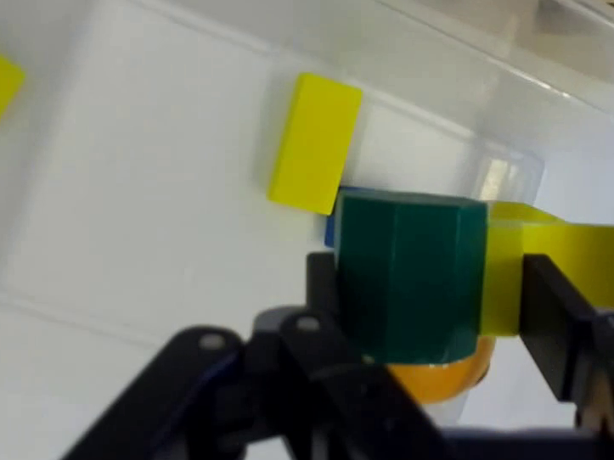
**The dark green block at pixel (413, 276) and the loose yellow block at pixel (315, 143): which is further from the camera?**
the loose yellow block

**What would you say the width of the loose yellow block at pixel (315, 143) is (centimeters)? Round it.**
3 cm

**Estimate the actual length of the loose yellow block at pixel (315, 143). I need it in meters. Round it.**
0.06 m

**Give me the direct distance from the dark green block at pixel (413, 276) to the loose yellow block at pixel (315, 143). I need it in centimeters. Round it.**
14 cm

